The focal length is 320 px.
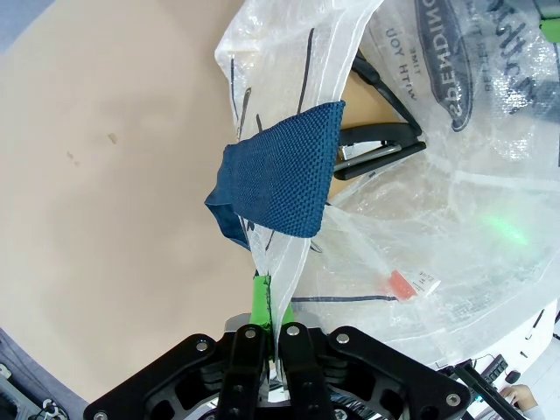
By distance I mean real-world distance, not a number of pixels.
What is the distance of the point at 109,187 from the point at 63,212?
7.4 cm

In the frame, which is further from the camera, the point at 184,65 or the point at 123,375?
the point at 123,375

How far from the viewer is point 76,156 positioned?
313mm

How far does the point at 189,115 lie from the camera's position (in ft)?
1.080

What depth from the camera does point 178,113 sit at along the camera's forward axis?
1.068 ft

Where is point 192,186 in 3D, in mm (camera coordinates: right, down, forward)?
(-101, -32, 357)

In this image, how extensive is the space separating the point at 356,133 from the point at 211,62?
0.591 feet

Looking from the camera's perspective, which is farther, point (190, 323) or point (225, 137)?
point (190, 323)

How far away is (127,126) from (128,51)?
0.086 meters

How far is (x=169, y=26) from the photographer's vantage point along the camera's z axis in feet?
0.950

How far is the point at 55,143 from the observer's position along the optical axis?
30.1 centimetres

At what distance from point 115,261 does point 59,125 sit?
183 millimetres

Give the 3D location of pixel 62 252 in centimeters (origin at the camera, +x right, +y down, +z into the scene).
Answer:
(-28.2, 5.0, 34.4)

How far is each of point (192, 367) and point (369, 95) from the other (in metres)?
0.360

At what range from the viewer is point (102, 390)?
1.397 feet

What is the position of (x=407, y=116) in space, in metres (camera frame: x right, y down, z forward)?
(0.150, -0.115, 0.342)

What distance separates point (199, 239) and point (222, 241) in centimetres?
2.8

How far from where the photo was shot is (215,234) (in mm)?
382

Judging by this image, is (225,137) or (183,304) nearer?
(225,137)

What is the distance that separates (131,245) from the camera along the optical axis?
1.191 feet

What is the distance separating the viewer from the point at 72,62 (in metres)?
0.275
